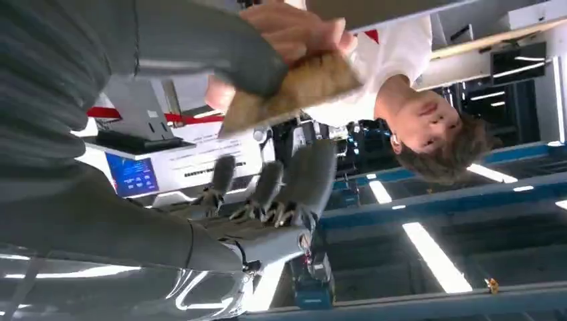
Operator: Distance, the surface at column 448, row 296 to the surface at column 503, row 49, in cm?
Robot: The distance is about 192.6cm.
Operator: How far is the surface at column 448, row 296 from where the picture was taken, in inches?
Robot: I'd estimate 81.2in.
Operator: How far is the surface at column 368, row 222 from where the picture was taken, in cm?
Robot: I'd estimate 405.0cm.
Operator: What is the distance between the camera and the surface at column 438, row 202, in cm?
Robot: Roughly 383.0cm.
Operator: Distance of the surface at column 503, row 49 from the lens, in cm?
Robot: The surface at column 503, row 49 sits about 223.4cm away.
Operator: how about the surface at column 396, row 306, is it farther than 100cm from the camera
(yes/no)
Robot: Yes
